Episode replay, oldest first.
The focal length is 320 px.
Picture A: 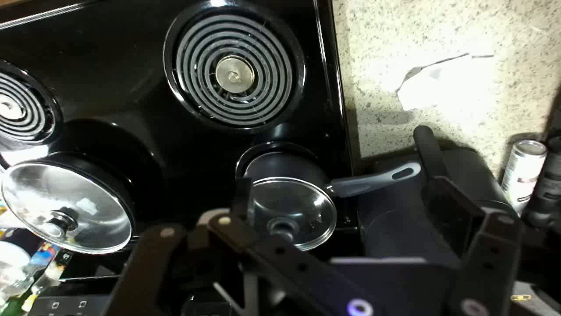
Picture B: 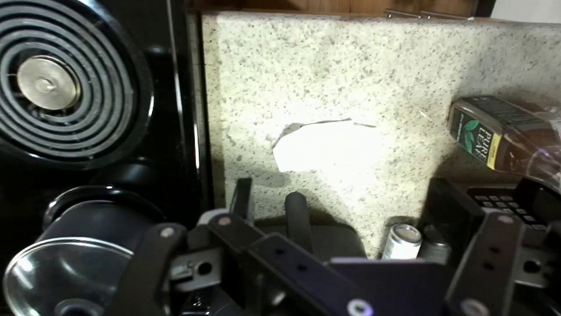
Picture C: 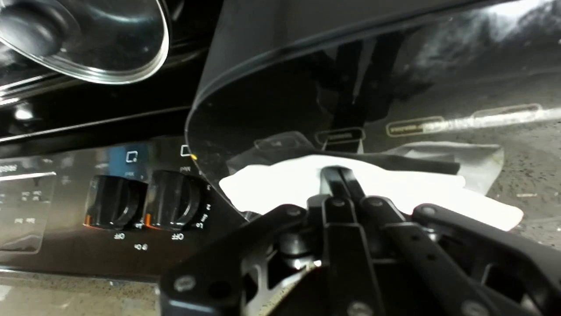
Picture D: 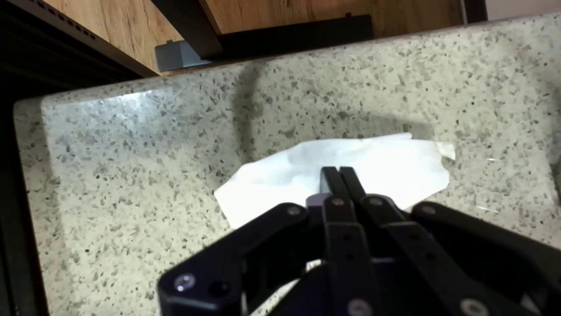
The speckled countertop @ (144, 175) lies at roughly 8.6 inches from the camera.
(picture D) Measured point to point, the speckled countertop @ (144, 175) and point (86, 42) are 6.4 inches apart.
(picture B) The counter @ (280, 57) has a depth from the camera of 16.9 inches.
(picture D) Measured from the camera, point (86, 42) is 11.6 inches away.
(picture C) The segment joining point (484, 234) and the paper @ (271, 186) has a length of 4.3 inches.
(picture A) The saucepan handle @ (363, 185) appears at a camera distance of 20.9 inches.
